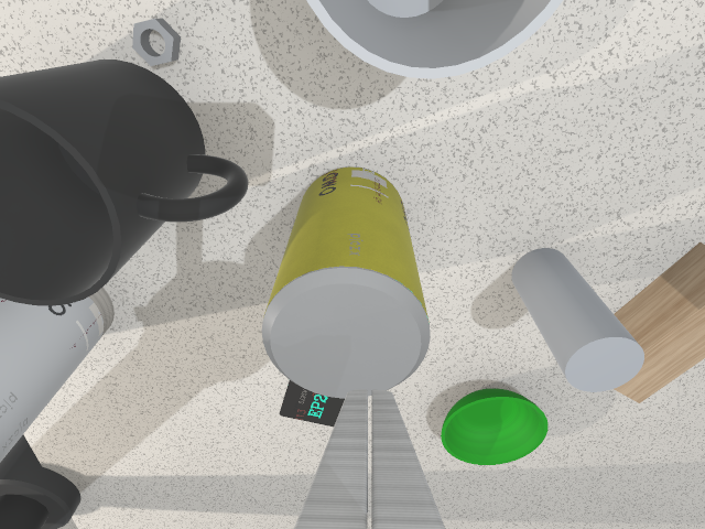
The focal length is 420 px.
As the crow flies, the bowl seen at (492, 428) to the can seen at (348, 290) is twenty-eight centimetres.
In this photo, of the block seen at (668, 324) and the bowl seen at (492, 428), the one closer to the camera is the block.
The cylinder seen at (576, 323) appears at a camera distance of twenty-one centimetres.
The nut seen at (145, 46) is at a depth of twenty-one centimetres.
